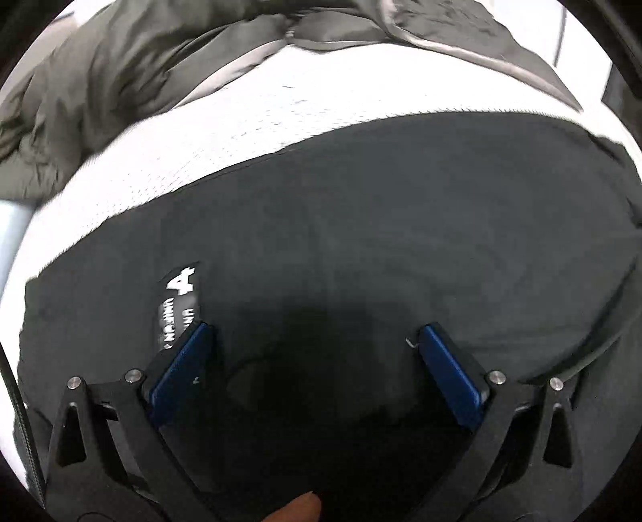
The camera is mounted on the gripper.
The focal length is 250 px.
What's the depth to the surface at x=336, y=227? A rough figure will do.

Approx. 13 cm.

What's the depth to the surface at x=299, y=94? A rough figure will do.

Approx. 22 cm.

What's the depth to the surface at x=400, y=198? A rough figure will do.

Approx. 13 cm.

